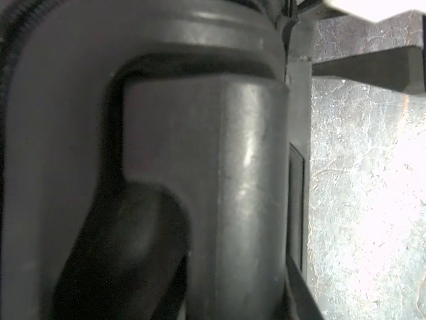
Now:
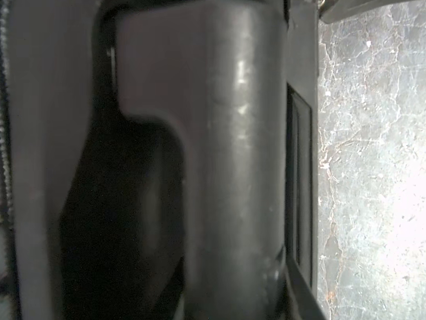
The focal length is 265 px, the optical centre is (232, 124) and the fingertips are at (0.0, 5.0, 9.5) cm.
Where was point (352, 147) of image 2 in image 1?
[328, 176]
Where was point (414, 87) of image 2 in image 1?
[383, 122]
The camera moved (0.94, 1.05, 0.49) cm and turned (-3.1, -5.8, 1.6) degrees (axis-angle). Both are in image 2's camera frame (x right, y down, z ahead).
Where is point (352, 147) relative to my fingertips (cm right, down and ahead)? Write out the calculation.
Match in image 1: (328, 176)
Lens distortion: small, but non-square pixels can throw off triangulation
Estimated depth ≈ 24.5 cm
Right of the camera = (x - centre x) * depth / focal length = (352 - 232) * 24.5 / 265 = 11.1 cm
Down from the camera = (y - centre y) * depth / focal length = (147 - 124) * 24.5 / 265 = 2.1 cm
From the fingertips = (right, down, depth) - fingertips = (11.1, 2.1, 24.5) - (0.0, 5.0, 9.5) = (11.1, -2.9, 15.0) cm
Would the fingertips close on that exact spot? no
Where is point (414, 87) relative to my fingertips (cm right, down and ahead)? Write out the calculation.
Match in image 1: (383, 122)
Lens distortion: small, but non-square pixels can throw off triangulation
Estimated depth ≈ 22.9 cm
Right of the camera ≈ 15.8 cm
Down from the camera ≈ -3.0 cm
From the fingertips = (right, down, depth) - fingertips = (15.8, -3.0, 22.9) - (0.0, 5.0, 9.5) = (15.8, -8.0, 13.4) cm
Would the fingertips close on that exact spot? no
